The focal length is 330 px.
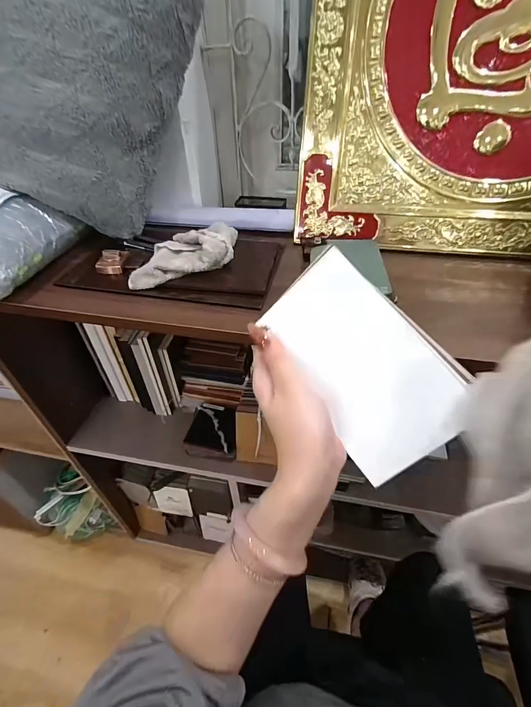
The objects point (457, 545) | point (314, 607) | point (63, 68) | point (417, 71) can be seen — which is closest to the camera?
point (457, 545)

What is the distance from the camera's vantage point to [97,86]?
41.3cm

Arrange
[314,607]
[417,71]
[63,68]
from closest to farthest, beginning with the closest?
[63,68] < [417,71] < [314,607]

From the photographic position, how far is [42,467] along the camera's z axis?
98.6 cm

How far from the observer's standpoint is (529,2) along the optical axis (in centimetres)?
40.7

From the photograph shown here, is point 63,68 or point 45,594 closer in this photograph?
point 63,68

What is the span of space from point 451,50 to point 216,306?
465 millimetres

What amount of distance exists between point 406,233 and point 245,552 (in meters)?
0.493

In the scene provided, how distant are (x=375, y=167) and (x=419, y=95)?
3.88 inches

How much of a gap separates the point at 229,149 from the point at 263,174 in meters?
0.095

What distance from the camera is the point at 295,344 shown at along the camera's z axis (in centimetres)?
26.0

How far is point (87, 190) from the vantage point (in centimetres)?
48.5

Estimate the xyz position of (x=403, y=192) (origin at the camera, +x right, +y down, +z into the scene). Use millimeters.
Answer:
(209, -244, 505)

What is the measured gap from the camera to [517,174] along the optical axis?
0.485 metres

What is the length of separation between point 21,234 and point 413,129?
570mm

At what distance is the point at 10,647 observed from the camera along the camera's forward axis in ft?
2.946

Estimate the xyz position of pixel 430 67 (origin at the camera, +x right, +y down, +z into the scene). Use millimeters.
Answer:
(221, -384, 448)

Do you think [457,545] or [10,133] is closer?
[457,545]

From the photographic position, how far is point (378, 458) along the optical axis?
0.789 feet

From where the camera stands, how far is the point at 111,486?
907mm

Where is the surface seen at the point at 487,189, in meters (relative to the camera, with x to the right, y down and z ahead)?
(0.323, -0.239, 0.484)

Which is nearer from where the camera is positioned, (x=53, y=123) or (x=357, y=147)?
(x=53, y=123)

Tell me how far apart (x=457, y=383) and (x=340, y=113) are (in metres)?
0.452
